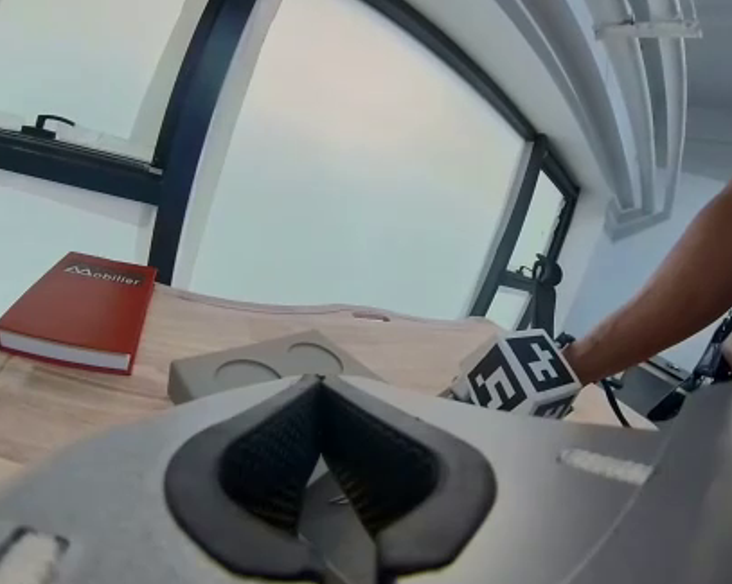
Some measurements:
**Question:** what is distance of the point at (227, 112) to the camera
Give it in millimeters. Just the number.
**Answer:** 607

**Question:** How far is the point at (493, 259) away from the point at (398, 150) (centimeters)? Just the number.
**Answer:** 94.3

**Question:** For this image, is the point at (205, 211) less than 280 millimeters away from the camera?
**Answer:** nope

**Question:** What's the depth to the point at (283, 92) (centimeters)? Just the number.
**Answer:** 66.7

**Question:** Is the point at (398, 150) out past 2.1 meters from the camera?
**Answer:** nope

